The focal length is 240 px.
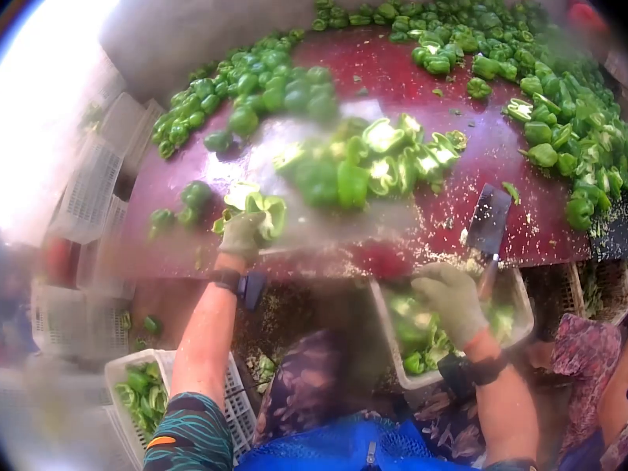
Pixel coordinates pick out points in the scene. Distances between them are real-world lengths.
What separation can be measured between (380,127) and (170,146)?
75.0 centimetres

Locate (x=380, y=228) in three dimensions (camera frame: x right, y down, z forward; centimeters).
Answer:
(14.1, -1.7, 50.2)

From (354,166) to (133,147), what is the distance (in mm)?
1269

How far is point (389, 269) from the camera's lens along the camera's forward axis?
475mm

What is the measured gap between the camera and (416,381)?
1.321ft

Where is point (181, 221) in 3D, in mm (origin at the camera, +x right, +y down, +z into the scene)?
(-370, -44, 604)

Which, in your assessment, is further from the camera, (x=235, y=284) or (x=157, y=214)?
(x=157, y=214)

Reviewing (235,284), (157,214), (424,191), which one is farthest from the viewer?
(157,214)

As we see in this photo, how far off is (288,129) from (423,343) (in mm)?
648

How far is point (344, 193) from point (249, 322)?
60.0cm

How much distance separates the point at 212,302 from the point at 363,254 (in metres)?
0.311

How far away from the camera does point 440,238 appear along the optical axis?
1.508 feet

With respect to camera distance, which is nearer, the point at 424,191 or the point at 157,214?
the point at 424,191

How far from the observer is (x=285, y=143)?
63.6cm

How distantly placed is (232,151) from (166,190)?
0.978ft

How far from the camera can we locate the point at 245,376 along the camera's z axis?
0.715 metres

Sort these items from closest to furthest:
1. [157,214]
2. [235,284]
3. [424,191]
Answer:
[235,284], [424,191], [157,214]

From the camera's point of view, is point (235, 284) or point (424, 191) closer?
point (235, 284)

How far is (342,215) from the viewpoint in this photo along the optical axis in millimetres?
530

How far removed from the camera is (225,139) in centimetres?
66.0

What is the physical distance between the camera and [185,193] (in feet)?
1.966

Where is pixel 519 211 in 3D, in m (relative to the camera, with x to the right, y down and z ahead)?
(0.481, -0.067, 0.413)

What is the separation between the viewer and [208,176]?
693 mm
